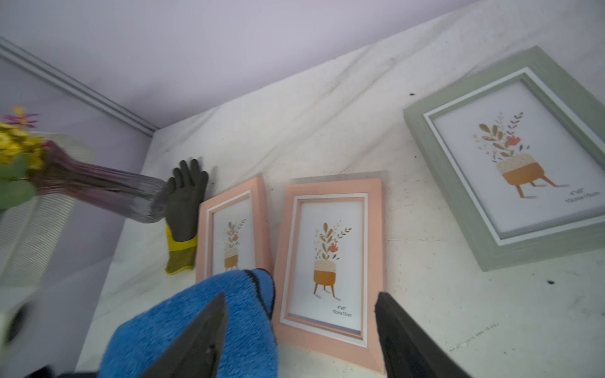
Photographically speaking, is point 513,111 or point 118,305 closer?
point 513,111

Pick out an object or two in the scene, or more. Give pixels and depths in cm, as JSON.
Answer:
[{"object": "cloth", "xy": [247, 321], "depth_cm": 16.9}]

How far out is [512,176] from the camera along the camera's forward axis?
0.735 ft

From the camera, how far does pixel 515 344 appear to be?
186 mm

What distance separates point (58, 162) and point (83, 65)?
11.75 inches

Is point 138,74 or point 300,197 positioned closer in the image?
point 300,197

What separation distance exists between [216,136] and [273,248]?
0.32m

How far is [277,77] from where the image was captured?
0.48 meters

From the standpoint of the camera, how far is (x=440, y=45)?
316mm

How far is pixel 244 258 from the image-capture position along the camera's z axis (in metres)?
0.35

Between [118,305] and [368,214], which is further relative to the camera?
[118,305]

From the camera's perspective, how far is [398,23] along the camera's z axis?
14.21 inches

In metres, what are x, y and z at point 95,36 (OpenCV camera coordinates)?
(-0.425, -0.293, 0.441)

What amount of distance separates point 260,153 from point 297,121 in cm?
9.3

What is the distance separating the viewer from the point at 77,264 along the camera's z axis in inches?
20.98

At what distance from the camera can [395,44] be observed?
0.36m

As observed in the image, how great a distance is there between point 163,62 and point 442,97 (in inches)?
22.00

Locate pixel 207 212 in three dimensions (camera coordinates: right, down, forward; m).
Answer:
(-0.180, 0.048, 0.418)
